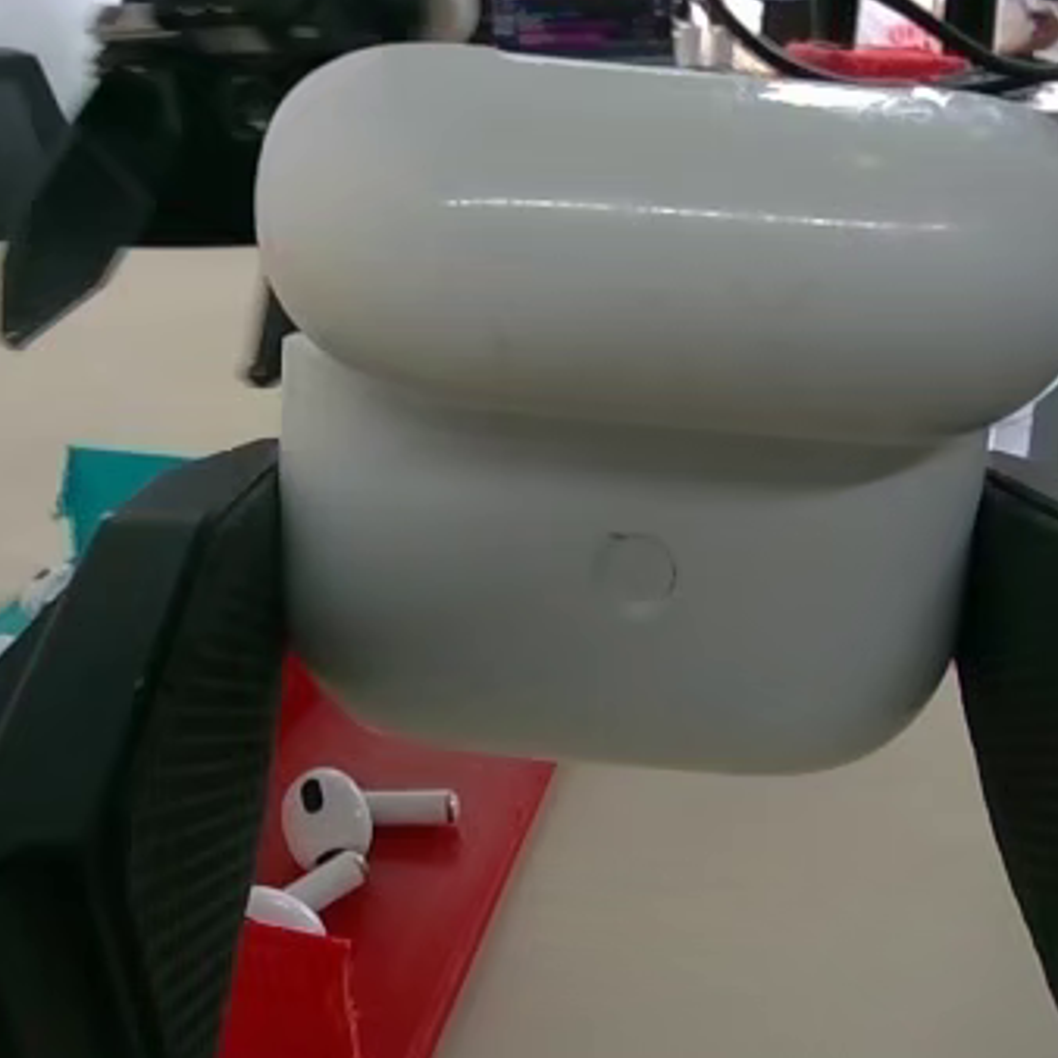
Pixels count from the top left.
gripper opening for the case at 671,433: 4.9cm.
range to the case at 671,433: 8.3cm.
